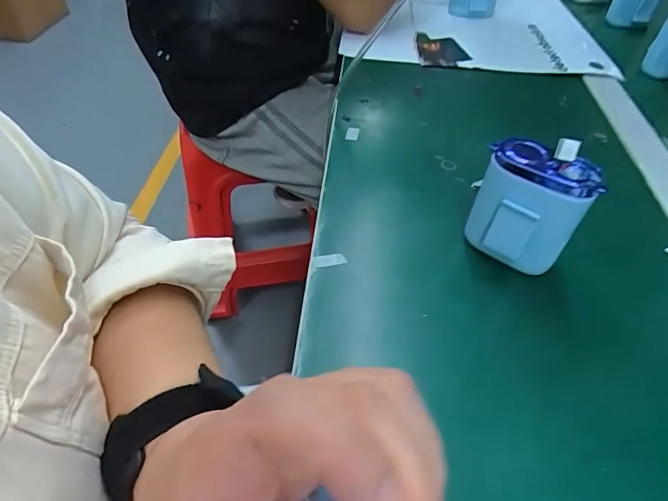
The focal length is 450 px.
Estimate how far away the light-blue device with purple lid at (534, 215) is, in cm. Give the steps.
Edge pixels: (478, 190), (606, 190)
True size ≈ 8.9 cm
Size in the image = 606 - 478 = 128 px
Distance = focal length * true size / size in the image = 450 * 8.9 / 128 = 31.3 cm
